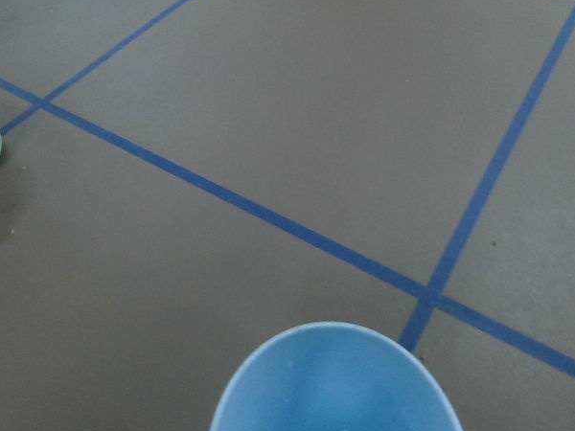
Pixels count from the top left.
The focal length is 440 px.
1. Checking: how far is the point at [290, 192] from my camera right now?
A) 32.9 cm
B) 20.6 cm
A
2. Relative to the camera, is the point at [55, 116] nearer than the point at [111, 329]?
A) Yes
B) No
B
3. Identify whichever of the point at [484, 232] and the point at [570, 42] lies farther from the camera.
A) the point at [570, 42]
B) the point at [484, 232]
A
